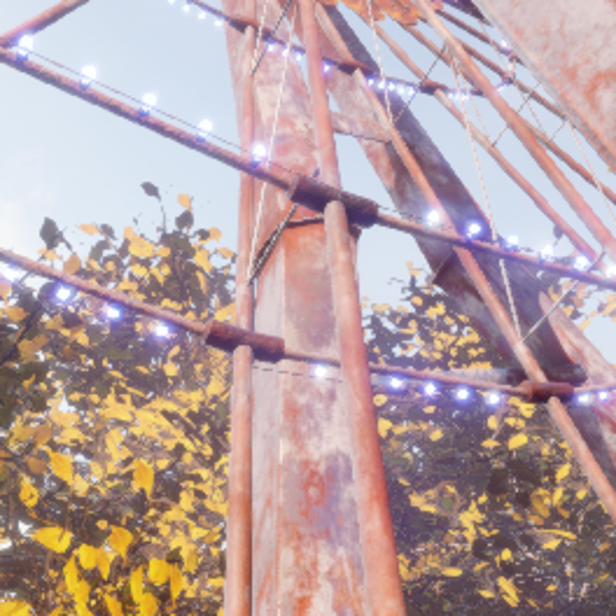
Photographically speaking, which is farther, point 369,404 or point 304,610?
point 304,610

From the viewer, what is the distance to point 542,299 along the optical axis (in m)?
14.4

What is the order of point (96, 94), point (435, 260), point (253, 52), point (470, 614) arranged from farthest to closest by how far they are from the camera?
point (470, 614), point (435, 260), point (253, 52), point (96, 94)

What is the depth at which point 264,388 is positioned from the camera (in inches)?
428

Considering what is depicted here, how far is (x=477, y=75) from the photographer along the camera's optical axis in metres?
11.3

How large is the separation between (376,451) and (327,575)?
4.39 metres

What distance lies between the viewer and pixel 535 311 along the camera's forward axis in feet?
46.8

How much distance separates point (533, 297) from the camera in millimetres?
14429

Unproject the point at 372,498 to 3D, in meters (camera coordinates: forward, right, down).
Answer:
(4.58, 0.40, 1.07)

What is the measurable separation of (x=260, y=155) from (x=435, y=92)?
1047cm

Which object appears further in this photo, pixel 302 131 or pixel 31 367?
pixel 31 367

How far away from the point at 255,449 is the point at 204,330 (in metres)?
3.18

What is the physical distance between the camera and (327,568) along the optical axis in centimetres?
878

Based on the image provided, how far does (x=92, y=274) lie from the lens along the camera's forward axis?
4468cm

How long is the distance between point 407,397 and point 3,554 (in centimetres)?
1844

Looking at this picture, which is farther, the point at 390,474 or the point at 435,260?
the point at 390,474

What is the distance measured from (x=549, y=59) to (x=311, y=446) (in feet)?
18.3

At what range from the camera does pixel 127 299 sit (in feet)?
25.0

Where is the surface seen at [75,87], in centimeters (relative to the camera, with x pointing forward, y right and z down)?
(607, -186, -182)

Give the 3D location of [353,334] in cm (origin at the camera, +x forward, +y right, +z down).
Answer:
(548, 35, 16)

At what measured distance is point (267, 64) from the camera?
1500 cm

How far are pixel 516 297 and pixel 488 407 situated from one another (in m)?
24.8

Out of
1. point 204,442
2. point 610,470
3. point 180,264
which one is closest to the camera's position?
point 610,470
